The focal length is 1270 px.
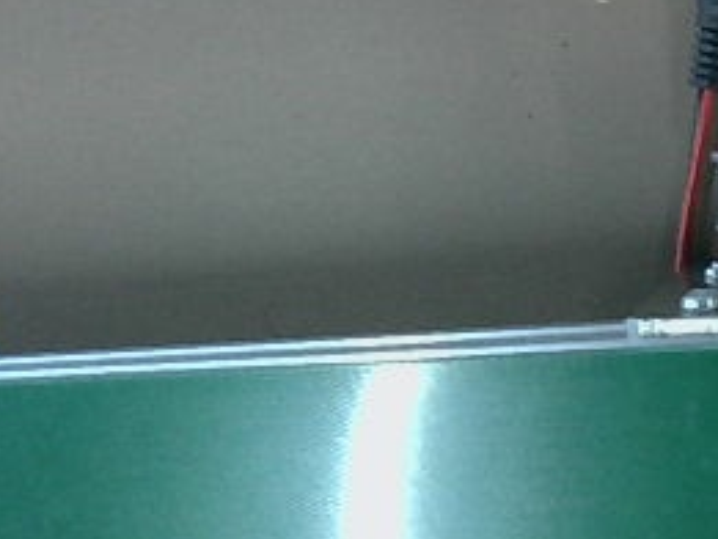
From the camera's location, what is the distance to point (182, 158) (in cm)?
31.2

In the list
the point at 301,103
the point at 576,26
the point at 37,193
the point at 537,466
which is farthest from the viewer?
the point at 37,193

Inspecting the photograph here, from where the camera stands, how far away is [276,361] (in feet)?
0.760

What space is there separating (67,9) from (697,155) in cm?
15.1

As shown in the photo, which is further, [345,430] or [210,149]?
[210,149]

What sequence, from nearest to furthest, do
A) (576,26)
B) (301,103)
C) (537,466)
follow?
(537,466)
(576,26)
(301,103)

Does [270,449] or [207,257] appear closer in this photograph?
[270,449]

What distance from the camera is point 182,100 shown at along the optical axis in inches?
12.19

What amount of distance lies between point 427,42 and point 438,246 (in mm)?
44

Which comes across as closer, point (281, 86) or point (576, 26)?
point (576, 26)

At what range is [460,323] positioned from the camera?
0.954 ft

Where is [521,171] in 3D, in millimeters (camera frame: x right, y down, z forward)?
(35, -21, 281)

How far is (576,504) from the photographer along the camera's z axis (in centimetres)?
21.2

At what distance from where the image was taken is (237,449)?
0.236 m

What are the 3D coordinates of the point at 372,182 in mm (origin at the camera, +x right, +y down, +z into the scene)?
(3, -19, 294)

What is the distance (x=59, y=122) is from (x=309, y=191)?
0.065 meters

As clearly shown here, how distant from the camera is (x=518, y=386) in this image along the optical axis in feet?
0.701

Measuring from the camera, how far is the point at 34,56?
323mm

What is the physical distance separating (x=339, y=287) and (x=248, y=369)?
71 millimetres

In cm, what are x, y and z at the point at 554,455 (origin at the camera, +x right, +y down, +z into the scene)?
(3.3, 3.1, 21.3)

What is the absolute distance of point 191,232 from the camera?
314 mm

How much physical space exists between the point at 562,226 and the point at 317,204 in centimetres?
5.8

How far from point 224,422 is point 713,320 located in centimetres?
9.1
